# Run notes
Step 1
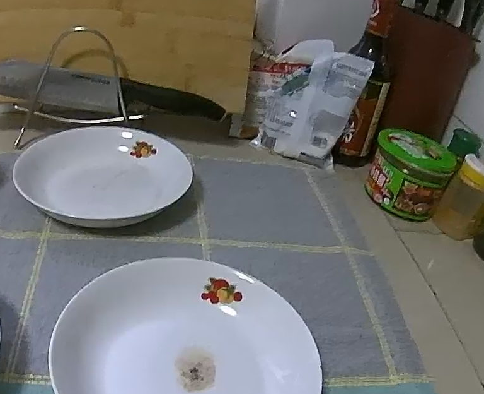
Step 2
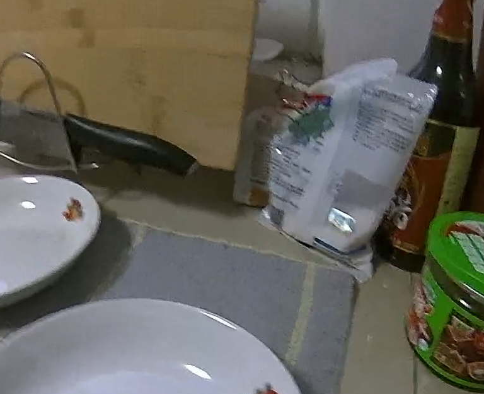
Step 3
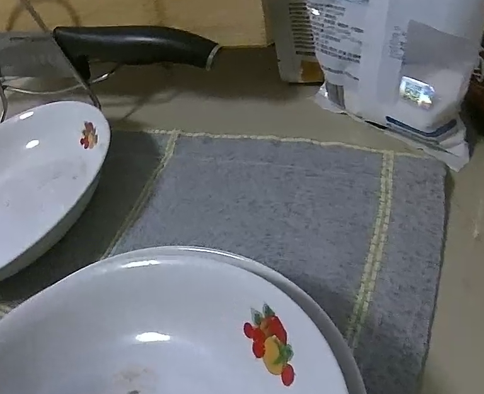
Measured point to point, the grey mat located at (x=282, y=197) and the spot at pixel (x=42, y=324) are 0.14 metres apart.
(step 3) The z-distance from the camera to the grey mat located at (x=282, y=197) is 0.26 metres.
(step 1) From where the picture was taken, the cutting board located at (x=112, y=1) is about 0.51 metres away.
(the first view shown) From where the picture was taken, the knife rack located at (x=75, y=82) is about 0.52 metres away.
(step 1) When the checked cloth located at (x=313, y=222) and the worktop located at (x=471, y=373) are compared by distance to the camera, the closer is the worktop.
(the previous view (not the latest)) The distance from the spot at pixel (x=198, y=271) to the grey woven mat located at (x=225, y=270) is 0.02 metres.
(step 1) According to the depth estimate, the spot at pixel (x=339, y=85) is 0.57 metres from the camera.
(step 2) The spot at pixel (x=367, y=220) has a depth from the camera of 0.35 metres.
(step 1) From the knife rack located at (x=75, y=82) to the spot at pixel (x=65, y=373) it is 0.36 metres.
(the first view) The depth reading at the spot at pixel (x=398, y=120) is 0.62 metres.
